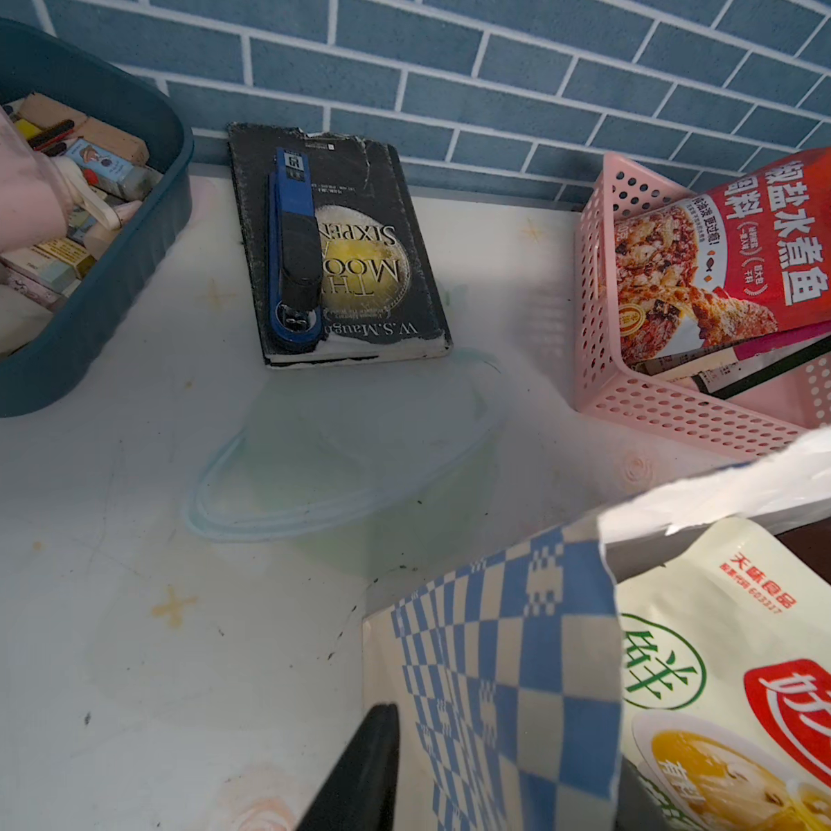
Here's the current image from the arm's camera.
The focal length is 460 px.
### Before I do anything, I need to know how wide the black book at pixel column 385, row 321 is. (in cm) Roughly is fine. Say it as you would aloud.
Fifteen centimetres

### From the camera, how far is the black book at pixel column 385, row 321 in cm? Roughly is fine. Say it as you would aloud.
Thirty-eight centimetres

